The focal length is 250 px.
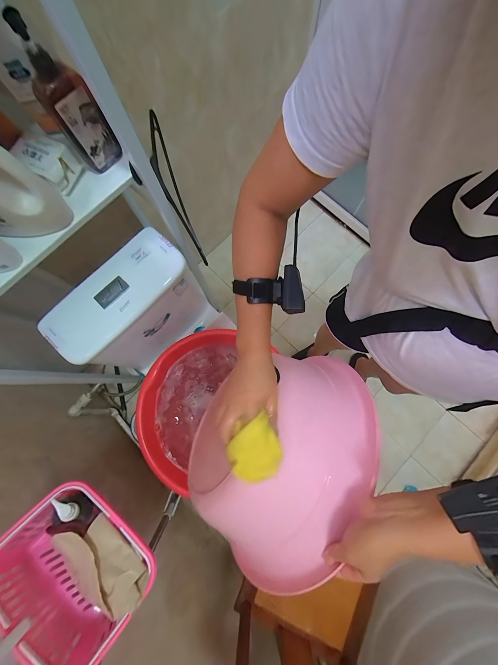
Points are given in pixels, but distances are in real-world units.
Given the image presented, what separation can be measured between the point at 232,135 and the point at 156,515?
1647 millimetres

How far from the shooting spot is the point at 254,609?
0.789 m

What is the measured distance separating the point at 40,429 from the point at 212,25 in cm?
136.4

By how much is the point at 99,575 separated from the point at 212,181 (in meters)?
1.418

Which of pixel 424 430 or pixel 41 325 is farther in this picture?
pixel 424 430

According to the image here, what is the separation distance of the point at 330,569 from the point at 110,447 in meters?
1.034

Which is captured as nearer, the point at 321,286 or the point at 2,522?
the point at 2,522

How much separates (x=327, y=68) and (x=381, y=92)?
5.0cm

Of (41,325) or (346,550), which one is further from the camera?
(41,325)

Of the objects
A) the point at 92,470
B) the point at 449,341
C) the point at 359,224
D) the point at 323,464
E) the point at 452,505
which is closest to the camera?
the point at 452,505

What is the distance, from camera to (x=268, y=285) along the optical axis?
1.198ft

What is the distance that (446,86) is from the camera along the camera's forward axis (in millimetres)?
159

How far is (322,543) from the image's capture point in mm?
375

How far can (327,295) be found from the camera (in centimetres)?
142.8

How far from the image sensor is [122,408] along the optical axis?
132.6cm

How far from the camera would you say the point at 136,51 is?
22.08 inches

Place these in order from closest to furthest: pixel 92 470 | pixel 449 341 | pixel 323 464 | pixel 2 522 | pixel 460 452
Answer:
1. pixel 449 341
2. pixel 323 464
3. pixel 2 522
4. pixel 92 470
5. pixel 460 452

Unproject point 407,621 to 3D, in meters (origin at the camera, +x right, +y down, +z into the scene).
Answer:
(0.472, 0.857, 0.744)

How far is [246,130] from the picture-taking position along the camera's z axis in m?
1.153

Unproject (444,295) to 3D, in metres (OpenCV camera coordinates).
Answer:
(0.205, -0.038, 0.262)

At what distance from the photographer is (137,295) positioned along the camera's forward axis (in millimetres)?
636

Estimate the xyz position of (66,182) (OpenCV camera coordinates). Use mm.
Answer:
(-340, -280, 466)

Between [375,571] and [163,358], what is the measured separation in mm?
655
